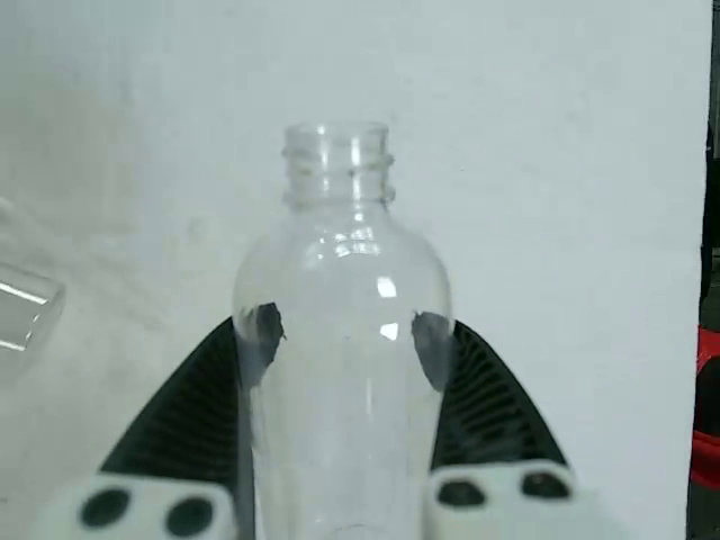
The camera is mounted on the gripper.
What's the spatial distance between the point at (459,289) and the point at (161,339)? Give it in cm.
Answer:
16.6 centimeters
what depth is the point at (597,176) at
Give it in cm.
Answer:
31.9 centimeters
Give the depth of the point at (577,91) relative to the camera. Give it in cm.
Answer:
31.5 centimeters
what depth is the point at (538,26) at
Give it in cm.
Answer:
30.8 centimeters
